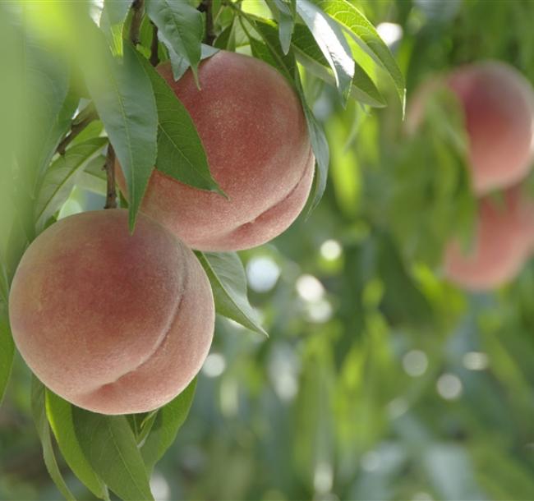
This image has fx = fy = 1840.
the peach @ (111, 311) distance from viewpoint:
0.692 meters
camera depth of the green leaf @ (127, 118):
0.655 meters
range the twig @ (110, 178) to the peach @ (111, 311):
0.070 meters
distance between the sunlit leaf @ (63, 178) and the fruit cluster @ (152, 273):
0.066 meters
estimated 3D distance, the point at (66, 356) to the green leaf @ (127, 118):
0.098 meters
